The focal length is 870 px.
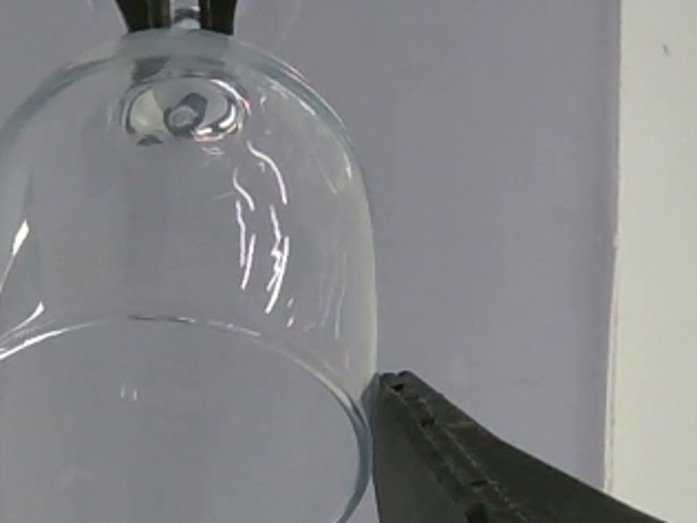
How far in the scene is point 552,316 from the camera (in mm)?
684

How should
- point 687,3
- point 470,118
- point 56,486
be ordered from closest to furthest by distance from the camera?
point 56,486 → point 687,3 → point 470,118

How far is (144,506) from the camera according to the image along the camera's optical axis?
12.8 cm

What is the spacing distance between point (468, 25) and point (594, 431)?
0.324 metres

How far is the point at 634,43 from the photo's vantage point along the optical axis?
663 mm

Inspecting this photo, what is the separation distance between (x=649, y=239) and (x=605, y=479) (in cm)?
19.3

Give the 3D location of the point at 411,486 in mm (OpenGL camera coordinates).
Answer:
(8, -30, -117)

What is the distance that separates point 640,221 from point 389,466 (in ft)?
1.847

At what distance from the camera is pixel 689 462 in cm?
59.7

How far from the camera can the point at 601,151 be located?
0.685 metres

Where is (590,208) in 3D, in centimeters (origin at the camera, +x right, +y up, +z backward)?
(18.0, 3.9, -68.6)

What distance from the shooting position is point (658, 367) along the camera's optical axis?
631 millimetres

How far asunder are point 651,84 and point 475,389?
0.251 metres

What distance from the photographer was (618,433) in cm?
68.1

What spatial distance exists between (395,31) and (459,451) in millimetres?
575

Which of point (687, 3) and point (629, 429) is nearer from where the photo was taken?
point (687, 3)

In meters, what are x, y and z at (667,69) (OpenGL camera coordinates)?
(0.214, 0.130, -0.624)

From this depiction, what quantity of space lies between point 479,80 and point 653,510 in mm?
332

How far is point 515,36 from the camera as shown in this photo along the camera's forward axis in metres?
0.667

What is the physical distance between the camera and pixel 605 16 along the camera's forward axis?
26.83 inches

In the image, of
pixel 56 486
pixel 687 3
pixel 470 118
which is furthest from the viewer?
pixel 470 118

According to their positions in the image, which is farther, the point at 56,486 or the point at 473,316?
the point at 473,316
